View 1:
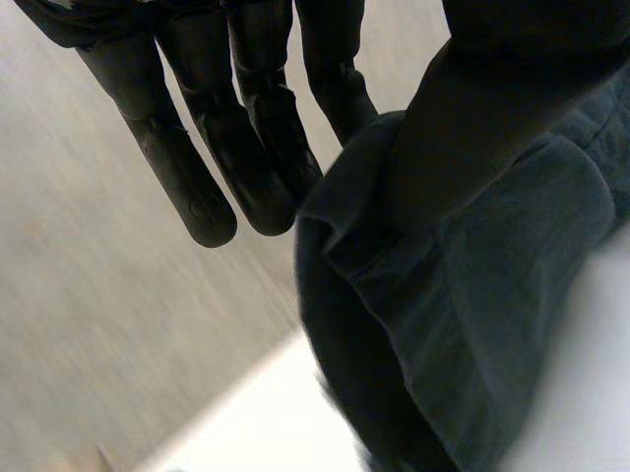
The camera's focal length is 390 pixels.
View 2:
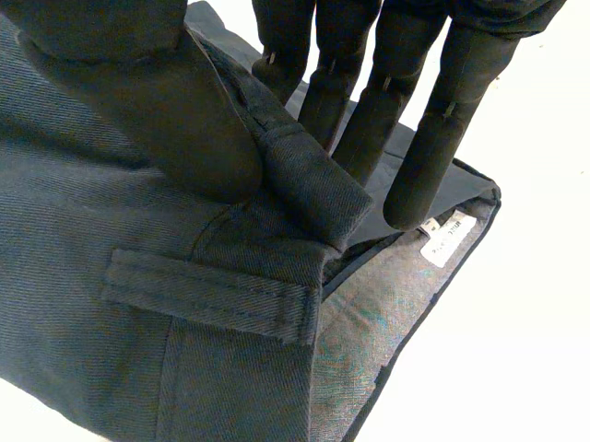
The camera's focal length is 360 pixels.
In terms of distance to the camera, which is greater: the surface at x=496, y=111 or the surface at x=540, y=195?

The surface at x=496, y=111, by depth.

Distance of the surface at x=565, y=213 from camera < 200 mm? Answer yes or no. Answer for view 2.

No.

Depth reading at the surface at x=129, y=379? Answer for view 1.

That's 630 mm.

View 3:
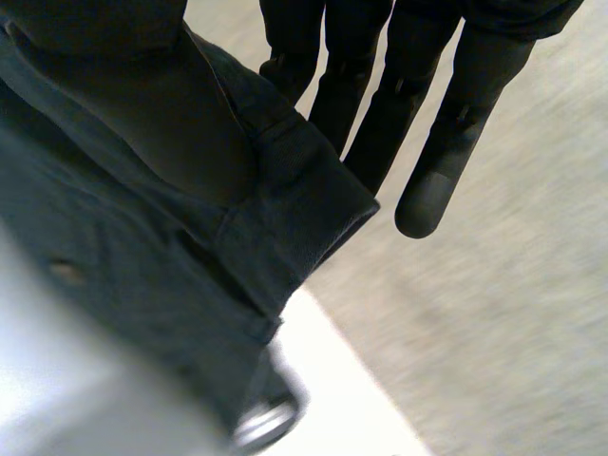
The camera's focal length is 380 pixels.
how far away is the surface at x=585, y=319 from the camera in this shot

Approximately 563 mm.

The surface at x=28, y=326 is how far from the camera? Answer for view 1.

Roughly 578 mm from the viewpoint.

